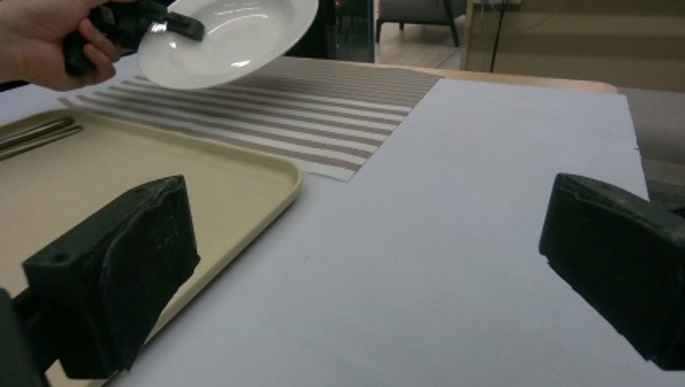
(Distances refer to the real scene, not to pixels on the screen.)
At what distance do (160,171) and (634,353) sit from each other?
1.080 feet

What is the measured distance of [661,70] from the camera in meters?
1.21

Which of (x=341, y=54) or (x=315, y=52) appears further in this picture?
(x=341, y=54)

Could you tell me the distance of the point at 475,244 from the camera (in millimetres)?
208

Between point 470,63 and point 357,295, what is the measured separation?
1496mm

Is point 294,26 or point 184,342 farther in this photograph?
point 294,26

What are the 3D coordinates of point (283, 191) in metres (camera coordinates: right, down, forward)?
(-0.044, -0.002, 0.263)

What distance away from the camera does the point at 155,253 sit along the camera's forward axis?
7.3 centimetres

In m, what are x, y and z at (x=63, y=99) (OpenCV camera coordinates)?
(-0.390, -0.132, 0.488)

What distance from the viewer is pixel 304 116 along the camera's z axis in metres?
0.38

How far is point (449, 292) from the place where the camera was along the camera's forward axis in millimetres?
181

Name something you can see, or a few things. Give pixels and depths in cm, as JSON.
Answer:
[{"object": "plate", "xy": [230, 37], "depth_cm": 42.1}]

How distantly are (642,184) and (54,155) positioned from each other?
502 millimetres

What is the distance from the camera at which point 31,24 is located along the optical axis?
0.33m

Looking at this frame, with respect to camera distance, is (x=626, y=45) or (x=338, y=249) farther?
(x=626, y=45)

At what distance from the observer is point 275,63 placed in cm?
55.8

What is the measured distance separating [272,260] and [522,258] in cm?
14.4

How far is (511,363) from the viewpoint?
0.486ft
